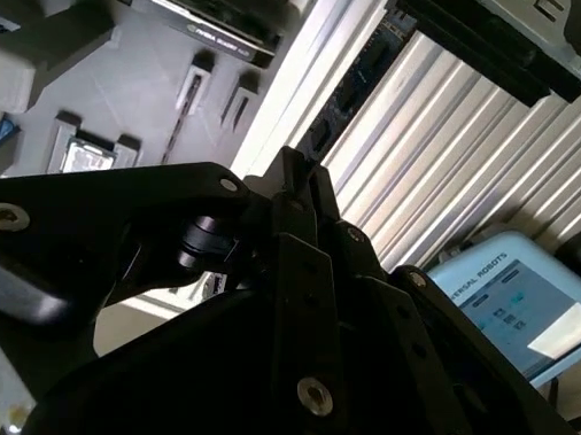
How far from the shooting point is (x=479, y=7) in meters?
0.176

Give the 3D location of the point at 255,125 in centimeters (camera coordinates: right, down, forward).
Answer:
(-2.8, -7.3, 35.5)

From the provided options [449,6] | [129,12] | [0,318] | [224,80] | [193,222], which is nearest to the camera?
[0,318]

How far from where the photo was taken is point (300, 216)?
0.379ft

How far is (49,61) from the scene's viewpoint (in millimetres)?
204

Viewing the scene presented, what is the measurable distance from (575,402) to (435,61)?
212.4cm

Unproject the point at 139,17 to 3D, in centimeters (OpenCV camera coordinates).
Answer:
(-10.3, -13.6, 29.9)

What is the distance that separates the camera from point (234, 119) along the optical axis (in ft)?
1.108

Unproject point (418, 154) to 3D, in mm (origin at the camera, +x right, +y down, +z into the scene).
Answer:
(107, -53, 380)

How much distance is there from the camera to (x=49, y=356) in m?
0.065

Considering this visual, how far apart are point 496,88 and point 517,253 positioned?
14.4 centimetres

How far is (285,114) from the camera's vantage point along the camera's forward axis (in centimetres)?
35.3

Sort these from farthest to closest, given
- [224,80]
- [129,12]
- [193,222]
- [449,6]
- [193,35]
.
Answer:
[224,80] → [129,12] → [193,35] → [449,6] → [193,222]

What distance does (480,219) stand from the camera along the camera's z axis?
1.389 feet

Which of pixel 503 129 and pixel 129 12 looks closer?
pixel 129 12

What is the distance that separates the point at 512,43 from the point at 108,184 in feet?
0.576

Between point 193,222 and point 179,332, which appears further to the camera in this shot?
point 193,222

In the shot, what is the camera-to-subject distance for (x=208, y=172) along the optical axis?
0.360 ft

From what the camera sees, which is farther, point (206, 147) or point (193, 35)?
point (206, 147)

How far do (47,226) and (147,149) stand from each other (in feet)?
0.970

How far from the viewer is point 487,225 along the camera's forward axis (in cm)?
42.8

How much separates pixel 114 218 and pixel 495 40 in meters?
0.175
